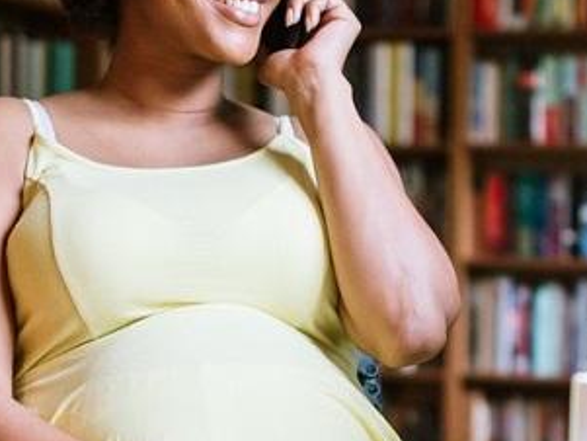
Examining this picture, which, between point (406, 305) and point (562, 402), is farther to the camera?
point (562, 402)

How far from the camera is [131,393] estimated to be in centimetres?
154

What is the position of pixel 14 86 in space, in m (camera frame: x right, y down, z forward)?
(-0.69, -0.33, 4.37)

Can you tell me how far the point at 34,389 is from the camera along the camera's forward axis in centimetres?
163

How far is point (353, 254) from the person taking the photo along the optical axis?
1697 millimetres

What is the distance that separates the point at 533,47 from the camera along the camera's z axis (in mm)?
5006

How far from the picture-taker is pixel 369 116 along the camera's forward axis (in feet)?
16.3

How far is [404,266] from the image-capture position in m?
1.72

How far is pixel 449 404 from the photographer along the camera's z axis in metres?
4.87

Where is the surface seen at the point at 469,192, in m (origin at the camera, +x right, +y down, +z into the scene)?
(0.48, -0.08, 4.90)

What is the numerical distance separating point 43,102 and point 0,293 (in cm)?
22

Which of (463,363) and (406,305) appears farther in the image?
(463,363)

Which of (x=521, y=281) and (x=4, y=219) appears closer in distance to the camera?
(x=4, y=219)

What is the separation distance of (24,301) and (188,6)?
369 mm

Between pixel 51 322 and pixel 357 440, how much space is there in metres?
0.31

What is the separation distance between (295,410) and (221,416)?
0.07 meters

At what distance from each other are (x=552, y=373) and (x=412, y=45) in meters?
0.98

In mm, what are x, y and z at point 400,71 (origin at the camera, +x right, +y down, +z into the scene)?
(295, -412, 4913)

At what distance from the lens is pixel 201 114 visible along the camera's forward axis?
1.84m

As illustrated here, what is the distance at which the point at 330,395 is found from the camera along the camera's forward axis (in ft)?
5.27

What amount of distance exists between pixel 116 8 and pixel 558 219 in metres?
3.05
